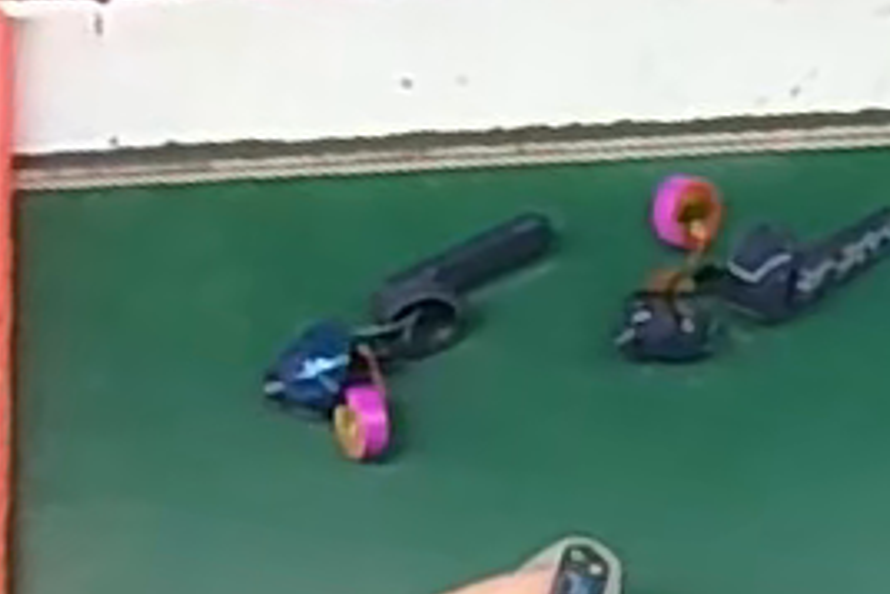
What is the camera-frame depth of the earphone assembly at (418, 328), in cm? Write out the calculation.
Edges: (537, 215), (342, 455)
True size across the line of sight ~ 5.4 cm
Size in pixels = sqrt((537 - 342)**2 + (455 - 215)**2) = 309 px
Focal length ~ 1870 px
Distance = focal length * true size / size in pixels = 1870 * 5.4 / 309 = 32.7 cm
